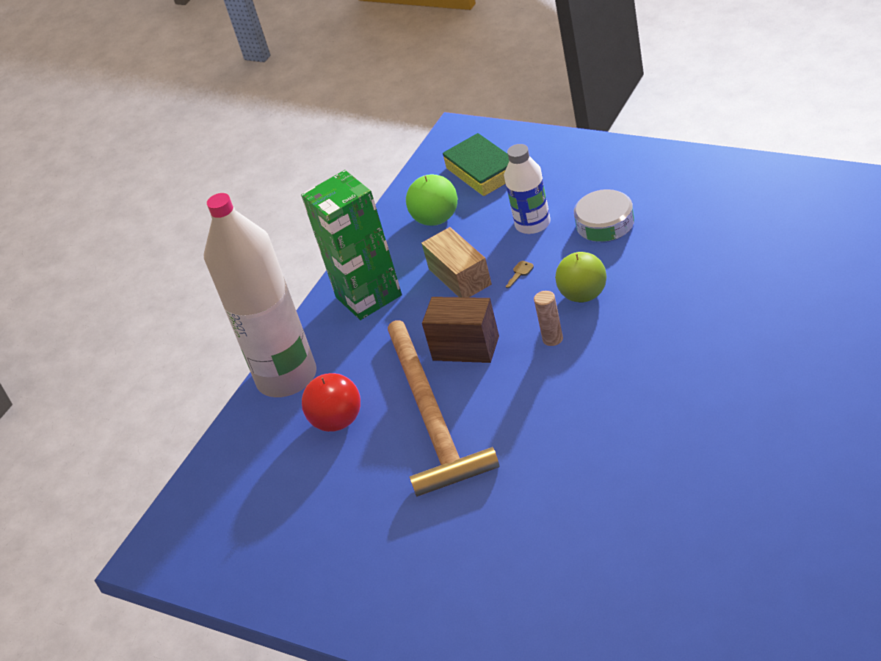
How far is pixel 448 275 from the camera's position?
2.06 meters

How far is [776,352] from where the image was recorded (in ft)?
6.11

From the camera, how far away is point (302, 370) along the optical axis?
77.85 inches

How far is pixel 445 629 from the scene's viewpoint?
5.430ft

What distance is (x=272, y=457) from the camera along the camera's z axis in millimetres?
1909

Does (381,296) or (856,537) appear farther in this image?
(381,296)

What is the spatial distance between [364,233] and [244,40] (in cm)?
225.6

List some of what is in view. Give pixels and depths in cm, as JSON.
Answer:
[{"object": "can", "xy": [603, 215], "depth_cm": 207.7}, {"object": "cylinder", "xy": [548, 318], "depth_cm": 191.9}]

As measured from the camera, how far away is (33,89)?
4.28 meters

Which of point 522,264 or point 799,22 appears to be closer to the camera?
point 522,264

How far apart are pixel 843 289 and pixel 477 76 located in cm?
207.8

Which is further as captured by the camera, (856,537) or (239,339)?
(239,339)

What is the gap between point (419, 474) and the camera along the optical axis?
5.908 feet

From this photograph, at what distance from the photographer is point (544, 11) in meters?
4.02

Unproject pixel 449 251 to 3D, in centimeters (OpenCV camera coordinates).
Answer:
(1.3, -11.2, 206.4)

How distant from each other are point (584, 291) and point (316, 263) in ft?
5.03

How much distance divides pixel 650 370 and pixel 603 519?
9.81 inches

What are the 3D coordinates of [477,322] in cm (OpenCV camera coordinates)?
(4.9, -1.0, 190.9)
